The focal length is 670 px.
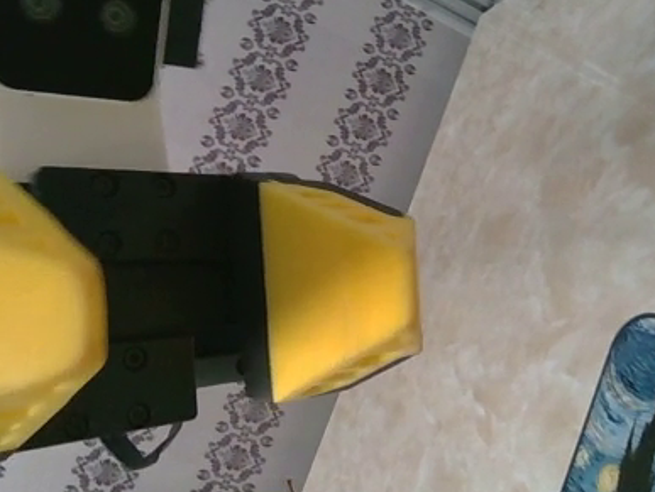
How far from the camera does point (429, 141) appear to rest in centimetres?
81.9

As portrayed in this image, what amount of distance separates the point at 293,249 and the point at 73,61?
72mm

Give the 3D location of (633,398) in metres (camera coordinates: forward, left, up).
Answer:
(0.223, -0.105, -0.052)

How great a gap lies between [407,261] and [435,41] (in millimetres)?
747

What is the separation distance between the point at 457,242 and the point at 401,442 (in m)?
0.181

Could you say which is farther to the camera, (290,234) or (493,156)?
(493,156)

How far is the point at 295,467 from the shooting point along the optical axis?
30.34 inches

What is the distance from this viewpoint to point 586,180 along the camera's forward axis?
1.452 feet

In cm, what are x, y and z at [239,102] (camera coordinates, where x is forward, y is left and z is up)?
(77.2, 10.0, 16.3)

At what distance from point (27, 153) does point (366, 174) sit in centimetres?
65.6

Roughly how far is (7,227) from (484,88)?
629 mm

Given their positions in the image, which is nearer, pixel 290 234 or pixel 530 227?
pixel 290 234

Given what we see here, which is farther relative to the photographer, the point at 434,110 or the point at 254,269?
the point at 434,110

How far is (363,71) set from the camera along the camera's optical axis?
807 millimetres

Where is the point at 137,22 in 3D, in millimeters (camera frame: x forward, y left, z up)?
(174, 48, 57)

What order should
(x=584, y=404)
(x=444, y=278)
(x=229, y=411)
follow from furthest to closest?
(x=229, y=411), (x=444, y=278), (x=584, y=404)

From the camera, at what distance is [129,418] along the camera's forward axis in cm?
16.8

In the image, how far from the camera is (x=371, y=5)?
0.810 m

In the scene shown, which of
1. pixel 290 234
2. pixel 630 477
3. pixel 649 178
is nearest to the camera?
pixel 290 234

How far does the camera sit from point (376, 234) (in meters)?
0.137

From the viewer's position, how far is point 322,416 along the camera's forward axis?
2.566 feet

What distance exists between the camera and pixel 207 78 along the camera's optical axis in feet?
2.504

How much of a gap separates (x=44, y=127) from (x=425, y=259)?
51.1 centimetres
